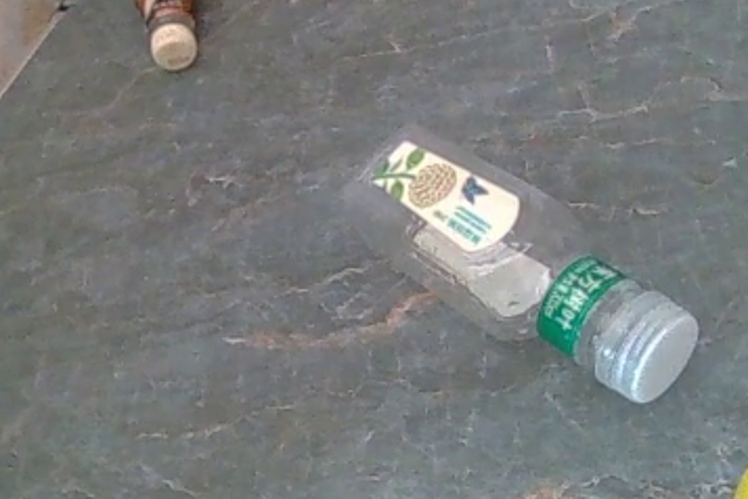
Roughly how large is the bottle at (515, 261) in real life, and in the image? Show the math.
Real size ≈ 16.0 cm
Edge pixels: (371, 162), (678, 374)
Apparent size = √((678 − 371)² + (374 − 162)²) = 373 px
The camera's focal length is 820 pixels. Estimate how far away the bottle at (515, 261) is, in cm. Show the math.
Distance = focal length × real size / apparent size = 820 × 16.0 / 373 = 35.2 cm
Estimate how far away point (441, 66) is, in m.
0.495
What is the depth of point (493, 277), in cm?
33.4
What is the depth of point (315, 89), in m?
0.534
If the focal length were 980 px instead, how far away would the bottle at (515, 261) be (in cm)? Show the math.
Distance = focal length × real size / apparent size = 980 × 16.0 / 373 = 42.0 cm
